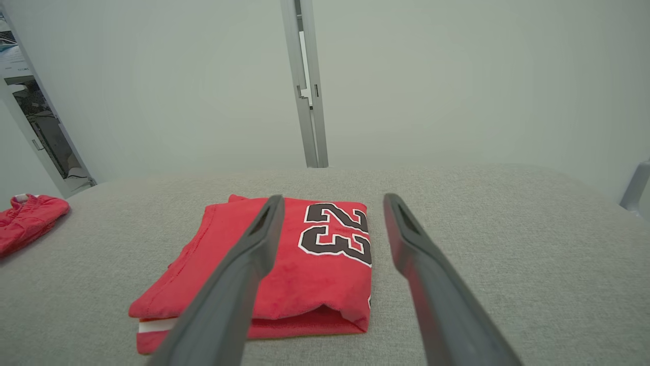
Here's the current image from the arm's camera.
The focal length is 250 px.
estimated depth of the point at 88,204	19.4 inches.
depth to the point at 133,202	18.4 inches.
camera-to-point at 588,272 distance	9.3 inches.
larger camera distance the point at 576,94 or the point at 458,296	The point at 576,94.
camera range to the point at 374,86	28.0 inches.
